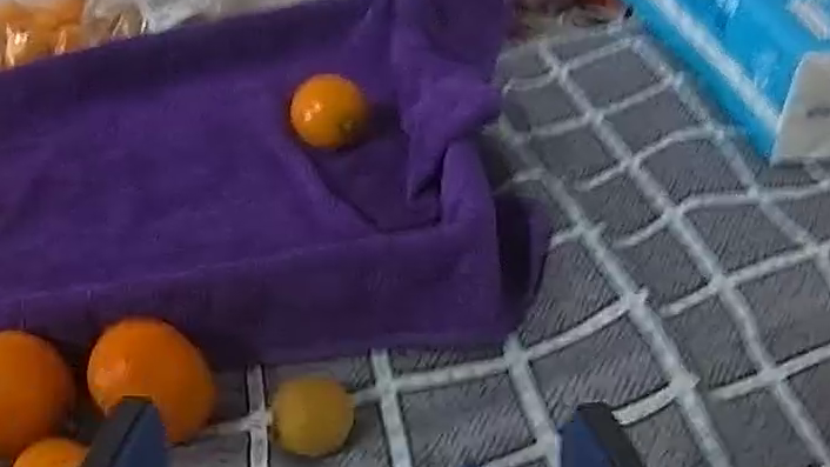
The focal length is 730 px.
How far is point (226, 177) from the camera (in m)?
0.315
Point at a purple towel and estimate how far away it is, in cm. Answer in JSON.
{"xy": [142, 175], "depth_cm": 32.7}
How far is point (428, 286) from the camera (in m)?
0.223
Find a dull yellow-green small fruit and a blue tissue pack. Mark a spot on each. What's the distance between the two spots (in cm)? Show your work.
Dull yellow-green small fruit: pixel (312, 409), depth ≈ 20.2 cm
Blue tissue pack: pixel (795, 53), depth ≈ 23.6 cm
Difference in the image plane ≈ 21.5 cm
Depth difference = 23.6 - 20.2 = 3.4 cm
Total distance = sqrt(difference in the image plane^2 + depth difference^2) = sqrt(21.5^2 + 3.4^2) = 21.8 cm
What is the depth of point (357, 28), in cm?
37.2
